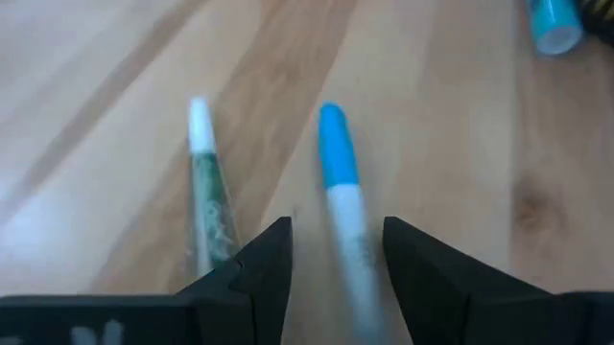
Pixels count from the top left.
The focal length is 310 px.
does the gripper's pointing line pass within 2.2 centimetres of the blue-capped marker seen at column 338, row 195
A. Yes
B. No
A. Yes
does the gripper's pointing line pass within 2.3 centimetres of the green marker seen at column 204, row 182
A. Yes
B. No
B. No
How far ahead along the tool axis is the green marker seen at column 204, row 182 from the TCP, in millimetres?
9 millimetres
